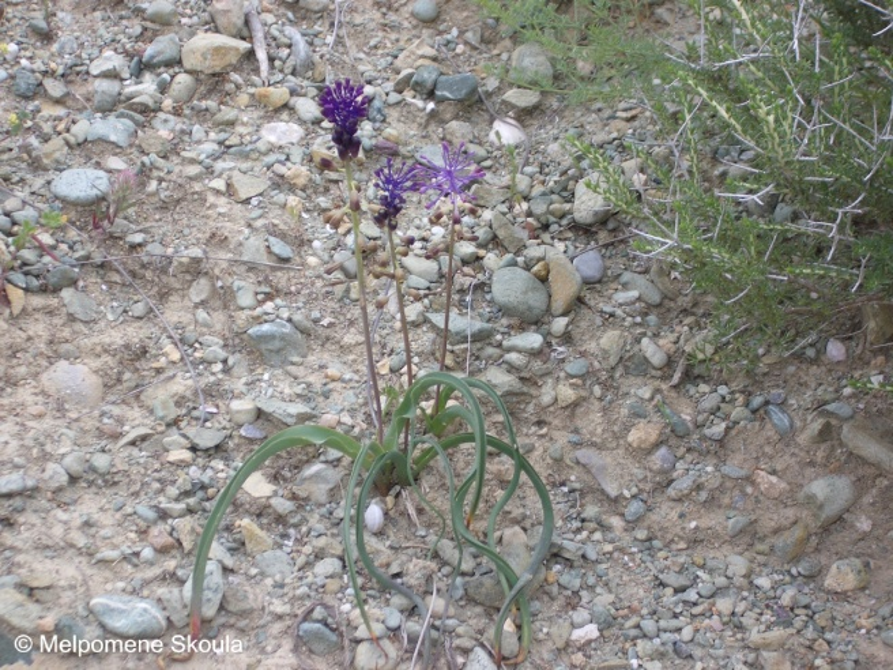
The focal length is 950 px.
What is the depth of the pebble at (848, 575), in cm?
250.4
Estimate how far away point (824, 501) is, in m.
2.619
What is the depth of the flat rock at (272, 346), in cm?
293.8
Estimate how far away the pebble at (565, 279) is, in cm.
310.2
